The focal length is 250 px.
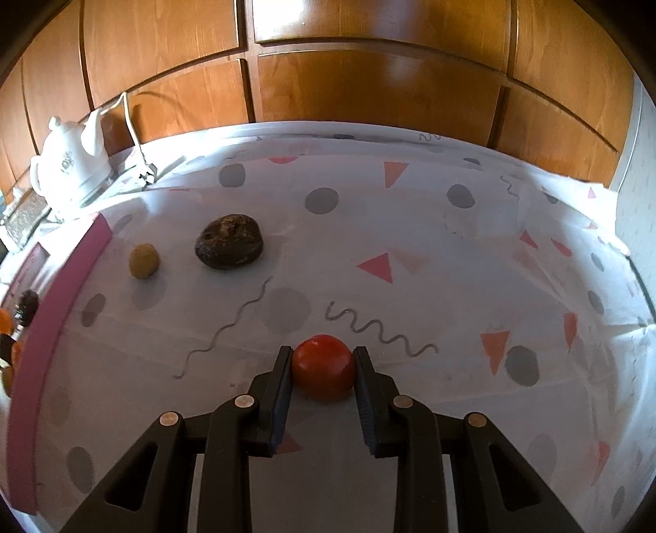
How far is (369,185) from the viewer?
22.0cm

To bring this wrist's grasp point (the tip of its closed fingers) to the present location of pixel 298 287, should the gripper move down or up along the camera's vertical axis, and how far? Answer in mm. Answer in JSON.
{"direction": "up", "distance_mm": 36}

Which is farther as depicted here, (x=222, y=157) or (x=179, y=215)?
(x=222, y=157)

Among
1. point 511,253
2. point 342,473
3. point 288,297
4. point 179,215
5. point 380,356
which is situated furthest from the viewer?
point 179,215

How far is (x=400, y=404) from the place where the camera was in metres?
0.076

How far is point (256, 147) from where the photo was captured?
0.292m

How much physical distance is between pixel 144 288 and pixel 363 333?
0.517 feet

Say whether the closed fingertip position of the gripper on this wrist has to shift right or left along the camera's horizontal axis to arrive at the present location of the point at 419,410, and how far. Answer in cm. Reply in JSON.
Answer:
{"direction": "right", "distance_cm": 3.1}

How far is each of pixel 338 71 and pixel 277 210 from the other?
0.247m

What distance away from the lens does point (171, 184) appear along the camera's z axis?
9.40 inches

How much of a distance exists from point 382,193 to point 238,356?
0.182m

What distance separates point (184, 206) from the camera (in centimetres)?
21.3

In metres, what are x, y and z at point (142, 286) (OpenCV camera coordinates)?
(-0.135, 0.001, 0.154)

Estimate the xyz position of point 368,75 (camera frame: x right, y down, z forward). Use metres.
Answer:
(0.064, -0.294, 0.257)

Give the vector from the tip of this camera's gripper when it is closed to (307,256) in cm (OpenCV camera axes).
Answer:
(-1.2, -5.7, 4.7)

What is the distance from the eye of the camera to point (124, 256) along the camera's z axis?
17.5cm

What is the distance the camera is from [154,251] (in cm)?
15.8

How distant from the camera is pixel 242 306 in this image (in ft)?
0.486

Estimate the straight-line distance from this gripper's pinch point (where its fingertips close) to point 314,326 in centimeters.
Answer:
1.9

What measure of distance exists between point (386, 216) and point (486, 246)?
0.305ft

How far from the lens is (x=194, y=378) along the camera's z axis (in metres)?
0.116

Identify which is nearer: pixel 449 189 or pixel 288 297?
pixel 288 297

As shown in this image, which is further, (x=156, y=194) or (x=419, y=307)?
(x=156, y=194)

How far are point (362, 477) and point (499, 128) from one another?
46.4 cm

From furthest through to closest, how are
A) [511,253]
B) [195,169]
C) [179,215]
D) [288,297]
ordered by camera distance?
[195,169] > [179,215] > [511,253] > [288,297]

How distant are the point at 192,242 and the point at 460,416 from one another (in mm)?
220

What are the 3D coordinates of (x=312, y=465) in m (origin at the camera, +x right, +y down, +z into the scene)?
(-0.005, 0.080, 0.091)
